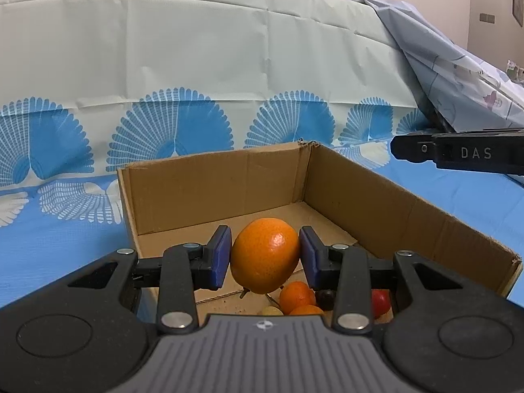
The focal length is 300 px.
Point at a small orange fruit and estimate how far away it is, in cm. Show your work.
Pixel: (265, 252)
Opposite edges: (236, 239), (293, 270)
Span in pixels = √((293 − 236)² + (270 − 239)²) = 65 px
Real span ≈ 3.2 cm
Distance = focal length × real span / span in pixels = 300 × 3.2 / 65 = 14.8 cm
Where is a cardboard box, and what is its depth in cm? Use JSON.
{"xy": [175, 200], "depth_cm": 37.8}
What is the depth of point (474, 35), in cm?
228.6
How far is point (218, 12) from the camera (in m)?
0.596
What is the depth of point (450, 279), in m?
0.071
